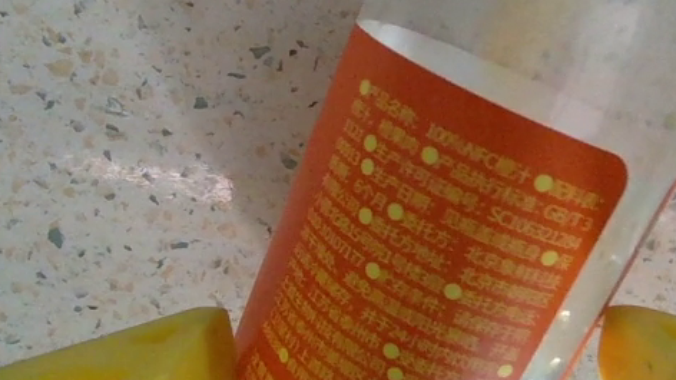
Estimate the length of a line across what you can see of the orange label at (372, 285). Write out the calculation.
Actual size ≈ 4.1 cm
Edges: (275, 237), (526, 363)
Size in the image = √((526 − 275)² + (363 − 237)²) = 281 px
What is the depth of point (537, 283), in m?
0.07
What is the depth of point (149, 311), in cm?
13.6
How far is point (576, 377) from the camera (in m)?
0.15
